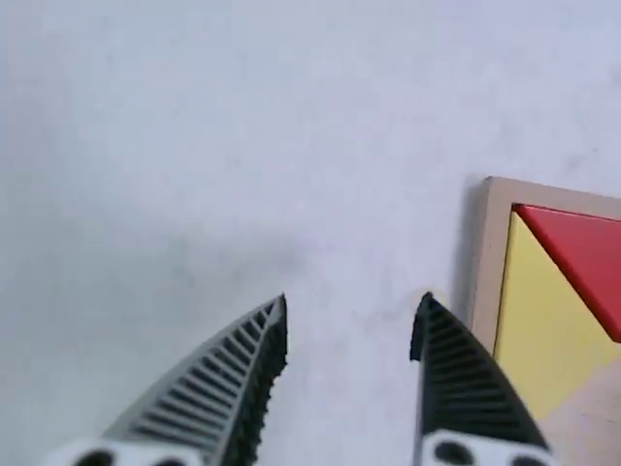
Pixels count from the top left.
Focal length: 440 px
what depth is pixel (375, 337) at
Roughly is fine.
Estimated at 0.16 m.

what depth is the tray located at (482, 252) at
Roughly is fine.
Estimated at 0.17 m.

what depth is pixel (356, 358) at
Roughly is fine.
Estimated at 0.16 m.

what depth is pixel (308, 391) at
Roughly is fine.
Estimated at 0.16 m.

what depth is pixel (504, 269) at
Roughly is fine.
Estimated at 0.16 m.

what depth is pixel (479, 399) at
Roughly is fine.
Estimated at 0.09 m.

